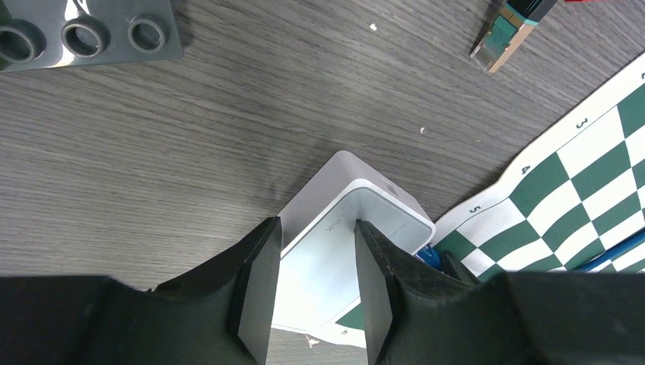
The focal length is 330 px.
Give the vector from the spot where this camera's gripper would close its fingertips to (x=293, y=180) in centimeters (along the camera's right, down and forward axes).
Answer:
(-1.0, -2.0, 0.3)

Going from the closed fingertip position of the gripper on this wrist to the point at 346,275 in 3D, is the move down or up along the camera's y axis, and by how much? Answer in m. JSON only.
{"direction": "down", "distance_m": 0.029}

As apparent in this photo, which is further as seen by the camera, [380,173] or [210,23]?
[380,173]

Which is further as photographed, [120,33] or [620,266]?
[620,266]

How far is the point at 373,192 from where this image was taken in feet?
0.458

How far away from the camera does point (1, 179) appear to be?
117 mm

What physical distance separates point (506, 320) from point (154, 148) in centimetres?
12.7

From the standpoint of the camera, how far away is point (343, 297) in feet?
0.595

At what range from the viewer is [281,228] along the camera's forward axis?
15.5 centimetres

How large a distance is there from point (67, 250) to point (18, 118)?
0.209 ft

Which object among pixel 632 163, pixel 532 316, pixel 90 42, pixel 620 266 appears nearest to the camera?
pixel 532 316

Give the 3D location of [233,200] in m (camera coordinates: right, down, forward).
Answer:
(-0.041, 0.008, 0.150)

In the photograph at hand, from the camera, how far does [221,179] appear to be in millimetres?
142

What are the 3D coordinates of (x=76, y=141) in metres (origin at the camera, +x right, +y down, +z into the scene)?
(-0.087, -0.015, 0.116)

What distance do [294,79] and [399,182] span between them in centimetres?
8.1

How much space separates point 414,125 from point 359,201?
4.5 cm

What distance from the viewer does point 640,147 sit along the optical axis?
212 millimetres

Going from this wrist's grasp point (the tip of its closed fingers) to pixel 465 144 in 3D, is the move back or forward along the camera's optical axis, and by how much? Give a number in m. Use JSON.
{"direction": "forward", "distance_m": 0.019}

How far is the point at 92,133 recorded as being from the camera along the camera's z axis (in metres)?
0.115

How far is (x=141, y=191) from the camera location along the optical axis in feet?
0.441

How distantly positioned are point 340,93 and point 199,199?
76 millimetres

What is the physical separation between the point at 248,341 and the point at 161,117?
83 mm

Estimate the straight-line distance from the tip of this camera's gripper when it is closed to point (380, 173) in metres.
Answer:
0.042

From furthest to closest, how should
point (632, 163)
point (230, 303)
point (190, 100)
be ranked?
point (632, 163), point (190, 100), point (230, 303)

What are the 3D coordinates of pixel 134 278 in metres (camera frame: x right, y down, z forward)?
(-0.094, 0.048, 0.163)

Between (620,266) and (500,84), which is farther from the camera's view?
(620,266)

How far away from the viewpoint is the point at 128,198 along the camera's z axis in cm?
13.5
